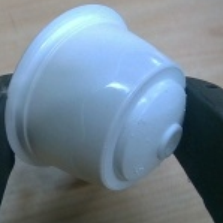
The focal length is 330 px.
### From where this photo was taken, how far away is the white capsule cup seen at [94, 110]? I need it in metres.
Its depth is about 0.079 m.

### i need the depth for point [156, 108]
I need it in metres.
Close to 0.083 m.

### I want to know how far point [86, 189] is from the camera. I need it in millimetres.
I'd say 123 mm.

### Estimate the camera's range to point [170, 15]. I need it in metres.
0.174 m or so.

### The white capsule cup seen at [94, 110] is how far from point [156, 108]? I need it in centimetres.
That's roughly 1.6 cm.

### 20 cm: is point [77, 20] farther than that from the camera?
Nope

